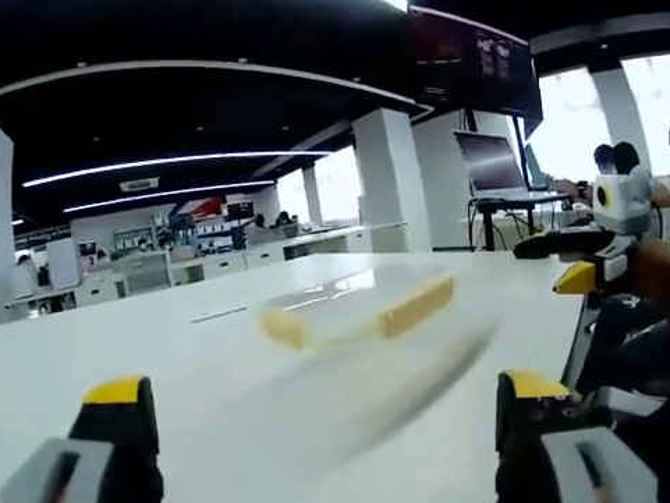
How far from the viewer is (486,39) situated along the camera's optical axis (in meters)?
0.769

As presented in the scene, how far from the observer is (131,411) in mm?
68

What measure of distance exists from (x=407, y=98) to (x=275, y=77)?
211.0cm

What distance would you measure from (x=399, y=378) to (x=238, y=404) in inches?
6.11

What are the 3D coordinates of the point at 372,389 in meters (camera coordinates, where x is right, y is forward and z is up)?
(0.035, 0.248, -0.126)

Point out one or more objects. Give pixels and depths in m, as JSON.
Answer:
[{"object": "white table", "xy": [290, 427], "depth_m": 0.206}, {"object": "dark overhead screen", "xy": [470, 55], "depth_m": 0.777}]

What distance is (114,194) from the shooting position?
459.4 cm

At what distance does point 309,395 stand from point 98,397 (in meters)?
0.214

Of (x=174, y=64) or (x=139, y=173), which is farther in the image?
(x=139, y=173)

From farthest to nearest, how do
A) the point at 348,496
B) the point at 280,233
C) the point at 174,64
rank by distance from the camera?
the point at 280,233, the point at 174,64, the point at 348,496

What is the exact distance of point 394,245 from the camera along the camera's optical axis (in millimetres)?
4443

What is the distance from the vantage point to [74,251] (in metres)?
1.687

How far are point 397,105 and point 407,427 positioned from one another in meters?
5.015

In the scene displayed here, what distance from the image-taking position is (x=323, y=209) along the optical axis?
5766mm

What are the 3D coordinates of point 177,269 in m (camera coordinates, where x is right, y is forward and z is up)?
(-1.438, 2.423, -0.174)

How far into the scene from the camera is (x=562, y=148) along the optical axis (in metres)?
3.257

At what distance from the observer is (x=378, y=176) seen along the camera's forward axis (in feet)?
14.817

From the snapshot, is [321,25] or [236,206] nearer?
[321,25]
